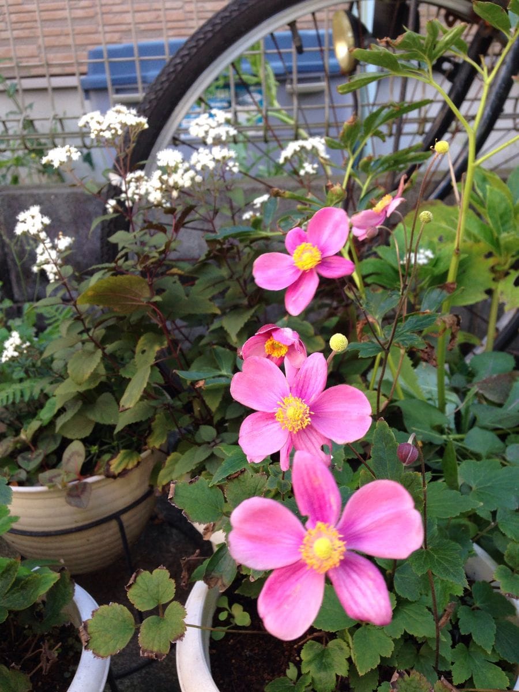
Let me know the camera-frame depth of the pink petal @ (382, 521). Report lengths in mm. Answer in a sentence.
The pink petal @ (382, 521) has a depth from the camera of 290 mm.
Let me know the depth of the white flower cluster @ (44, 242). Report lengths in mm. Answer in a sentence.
The white flower cluster @ (44, 242) has a depth from the camera of 533 mm.
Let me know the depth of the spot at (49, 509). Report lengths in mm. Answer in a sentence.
The spot at (49, 509) has a depth from the camera of 525 mm.
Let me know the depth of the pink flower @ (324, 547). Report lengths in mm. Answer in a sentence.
The pink flower @ (324, 547) has a depth from the camera of 286 mm.
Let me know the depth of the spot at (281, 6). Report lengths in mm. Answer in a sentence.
The spot at (281, 6) has a depth from the camera of 588 mm.
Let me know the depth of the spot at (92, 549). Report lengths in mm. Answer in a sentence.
The spot at (92, 549) has a depth from the camera of 555 mm.
